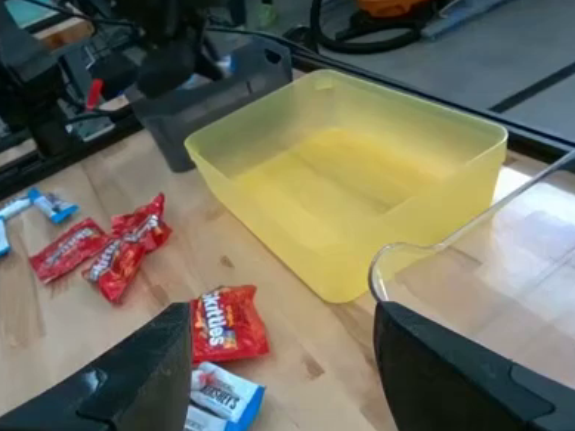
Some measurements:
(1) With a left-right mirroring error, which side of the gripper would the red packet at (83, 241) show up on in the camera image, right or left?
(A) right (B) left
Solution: (A) right
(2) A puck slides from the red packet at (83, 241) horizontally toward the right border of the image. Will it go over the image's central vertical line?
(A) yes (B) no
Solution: (A) yes
